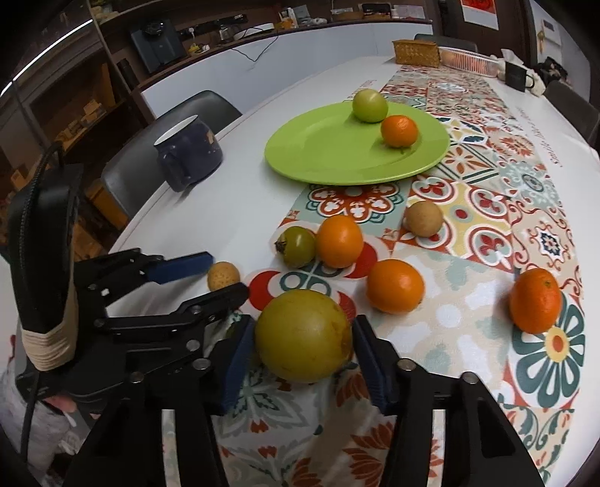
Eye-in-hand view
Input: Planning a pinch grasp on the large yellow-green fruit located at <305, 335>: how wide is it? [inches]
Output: 1.9 in
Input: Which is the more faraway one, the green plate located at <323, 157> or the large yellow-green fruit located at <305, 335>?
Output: the green plate
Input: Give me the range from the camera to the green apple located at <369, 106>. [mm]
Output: 241 mm
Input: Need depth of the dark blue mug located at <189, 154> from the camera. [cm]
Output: 26.6 cm
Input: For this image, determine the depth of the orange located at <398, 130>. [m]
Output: 0.195 m
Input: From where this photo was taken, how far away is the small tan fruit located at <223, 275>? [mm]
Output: 159 mm
